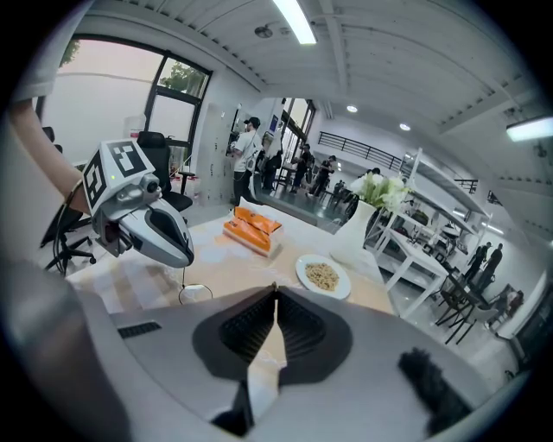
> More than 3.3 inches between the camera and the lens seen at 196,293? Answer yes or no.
yes
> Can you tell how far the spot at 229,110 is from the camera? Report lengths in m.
1.671 meters
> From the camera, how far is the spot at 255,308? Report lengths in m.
0.076 meters
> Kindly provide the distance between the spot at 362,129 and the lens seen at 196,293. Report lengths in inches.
235.0 inches
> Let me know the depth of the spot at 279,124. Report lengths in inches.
132.1 inches
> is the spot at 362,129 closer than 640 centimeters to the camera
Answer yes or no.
yes
